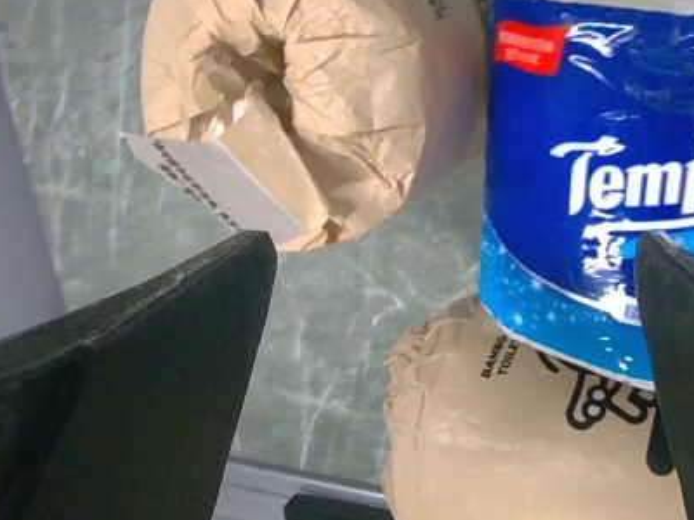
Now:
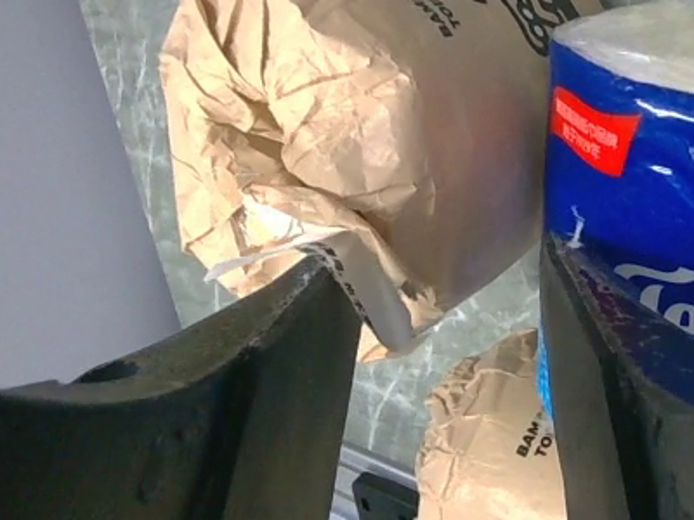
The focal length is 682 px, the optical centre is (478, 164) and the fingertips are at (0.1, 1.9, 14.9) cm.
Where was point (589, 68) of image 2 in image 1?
out of view
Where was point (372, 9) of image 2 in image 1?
out of view
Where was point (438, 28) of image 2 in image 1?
[432, 8]
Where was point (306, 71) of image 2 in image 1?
[332, 28]
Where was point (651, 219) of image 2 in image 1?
[578, 102]
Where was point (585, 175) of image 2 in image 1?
[525, 81]
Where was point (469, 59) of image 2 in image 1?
[450, 34]
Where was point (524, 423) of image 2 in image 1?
[485, 352]
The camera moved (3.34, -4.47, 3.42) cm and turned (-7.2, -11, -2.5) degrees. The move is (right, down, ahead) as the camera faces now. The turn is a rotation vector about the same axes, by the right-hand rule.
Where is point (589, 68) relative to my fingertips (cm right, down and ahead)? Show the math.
Same point in image 1: out of view, so can't triangulate
Depth ≈ 13.6 cm
Right of the camera = (x − centre x) × depth ÷ focal length = (589 − 478) × 13.6 ÷ 682 = 2.2 cm
Down from the camera = (y − centre y) × depth ÷ focal length = (68 − 164) × 13.6 ÷ 682 = -1.9 cm
From the fingertips = (right, down, depth) − fingertips = (2.2, -1.9, 13.6) − (0.1, 1.9, 14.9) = (2.1, -3.8, -1.3) cm
Between the fingers? no
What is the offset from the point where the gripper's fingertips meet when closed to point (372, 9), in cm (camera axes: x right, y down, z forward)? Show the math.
Same point in image 1: out of view, so can't triangulate
Depth ≈ 14.2 cm
Right of the camera = (x − centre x) × depth ÷ focal length = (372 − 478) × 14.2 ÷ 682 = -2.2 cm
Down from the camera = (y − centre y) × depth ÷ focal length = (9 − 164) × 14.2 ÷ 682 = -3.2 cm
From the fingertips = (right, down, depth) − fingertips = (-2.2, -3.2, 14.2) − (0.1, 1.9, 14.9) = (-2.3, -5.1, -0.7) cm
Between the fingers? no
